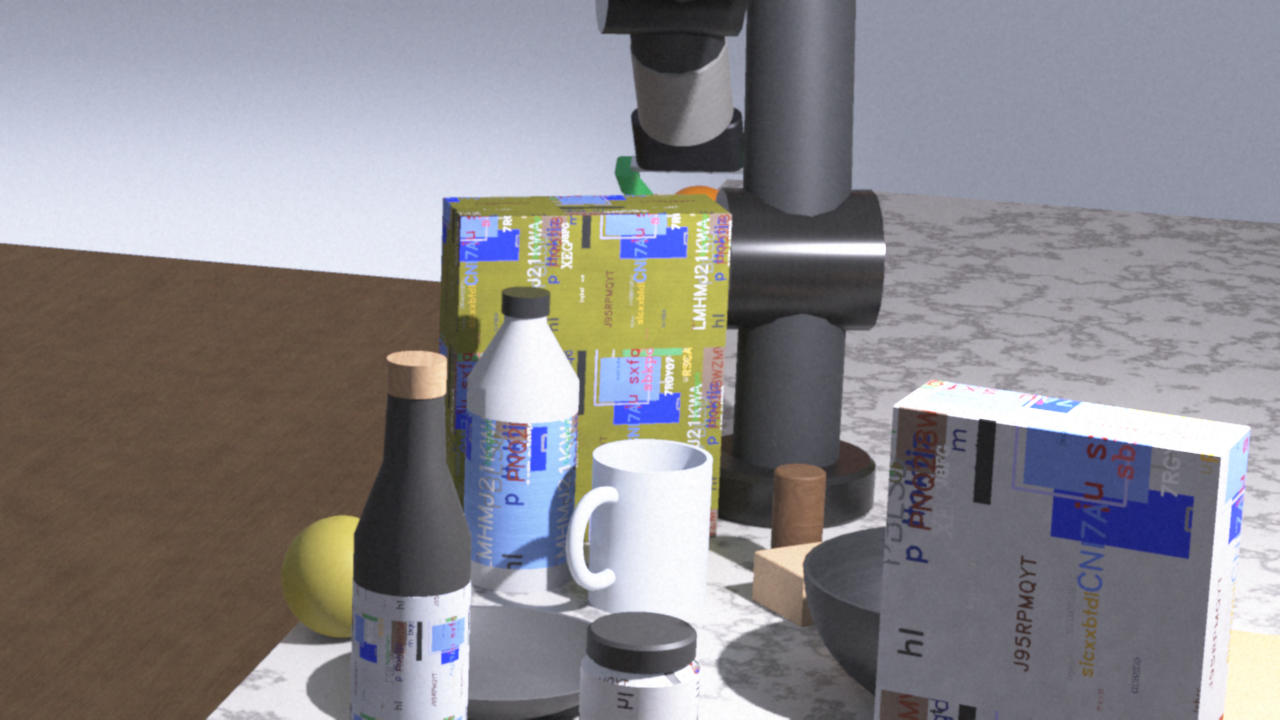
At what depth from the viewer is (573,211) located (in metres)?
2.050

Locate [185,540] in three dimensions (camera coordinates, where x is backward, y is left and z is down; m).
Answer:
(-4.850, 0.680, 0.270)

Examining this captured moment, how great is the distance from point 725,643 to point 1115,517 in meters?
0.418

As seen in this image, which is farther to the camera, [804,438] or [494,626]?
[804,438]

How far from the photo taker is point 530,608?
74.17 inches

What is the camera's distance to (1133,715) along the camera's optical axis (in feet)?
5.153

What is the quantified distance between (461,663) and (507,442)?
13.20 inches

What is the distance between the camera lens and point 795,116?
2109 mm

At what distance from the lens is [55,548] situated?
478.9 centimetres

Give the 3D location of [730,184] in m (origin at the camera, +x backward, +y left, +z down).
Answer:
(-3.239, -0.090, -0.175)

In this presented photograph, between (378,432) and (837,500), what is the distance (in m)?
3.362

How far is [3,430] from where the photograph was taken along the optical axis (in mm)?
5377

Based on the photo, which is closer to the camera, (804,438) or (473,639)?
(473,639)

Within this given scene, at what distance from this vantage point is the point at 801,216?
211.4cm

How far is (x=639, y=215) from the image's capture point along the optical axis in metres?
2.049

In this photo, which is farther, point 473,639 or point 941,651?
point 473,639

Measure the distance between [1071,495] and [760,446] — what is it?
0.609 metres
